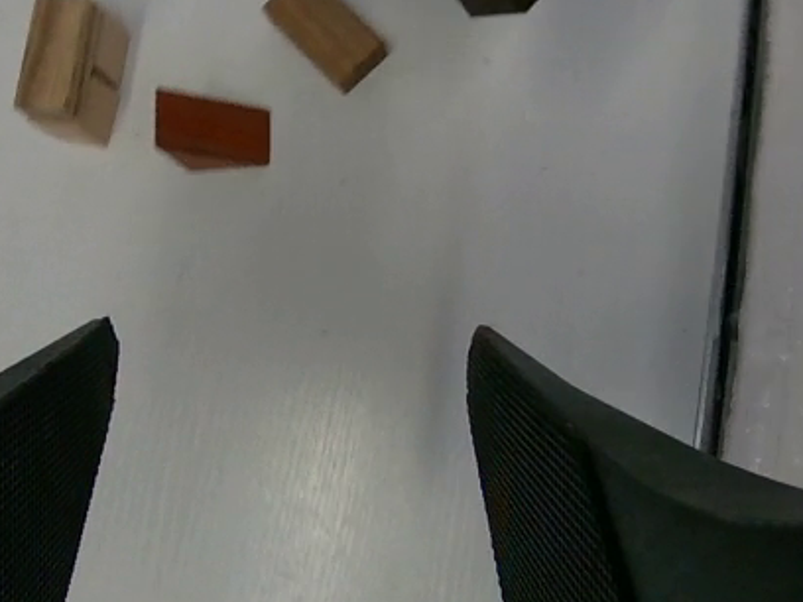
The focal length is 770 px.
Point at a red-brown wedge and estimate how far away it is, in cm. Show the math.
Location: (213, 130)
Edge pixels: (154, 125), (270, 146)
Size in the image = √((270 − 154)² + (146 − 125)²) = 118 px
Real size ≈ 5.8 cm
Distance = focal length × real size / size in the image = 770 × 5.8 / 118 = 37.8 cm
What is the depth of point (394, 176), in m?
0.36
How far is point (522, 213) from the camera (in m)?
0.35
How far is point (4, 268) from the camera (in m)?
0.40
